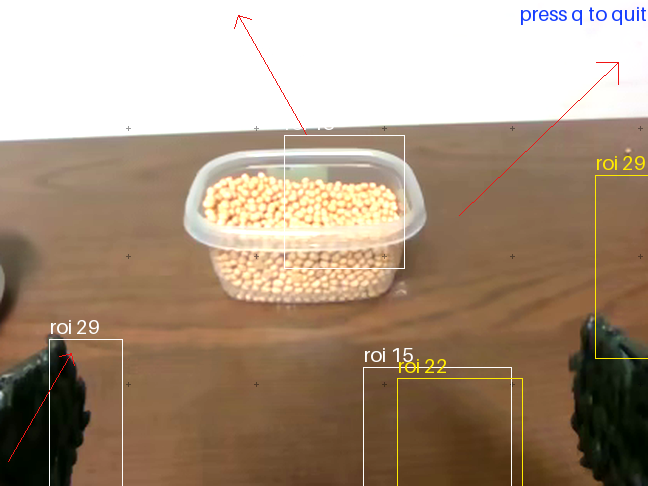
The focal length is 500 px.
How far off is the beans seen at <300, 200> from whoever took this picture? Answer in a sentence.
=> The beans seen at <300, 200> appears at a camera distance of 37.4 cm.
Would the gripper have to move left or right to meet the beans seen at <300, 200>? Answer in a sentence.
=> To center on the beans seen at <300, 200>, the arm must translate left.
